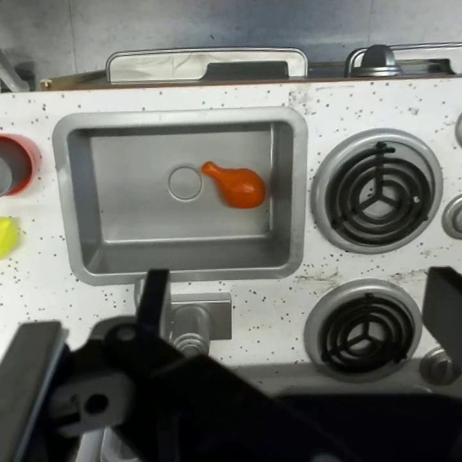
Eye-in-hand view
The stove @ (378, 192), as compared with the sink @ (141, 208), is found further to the right in the image.
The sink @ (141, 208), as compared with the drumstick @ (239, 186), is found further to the left in the image.
